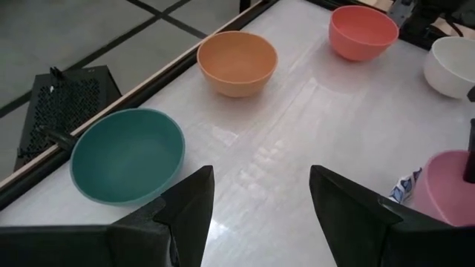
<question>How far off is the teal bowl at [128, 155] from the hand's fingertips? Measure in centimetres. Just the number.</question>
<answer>33.8</answer>
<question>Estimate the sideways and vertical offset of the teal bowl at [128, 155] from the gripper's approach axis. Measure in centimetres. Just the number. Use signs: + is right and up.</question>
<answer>(-19.2, -10.7)</answer>
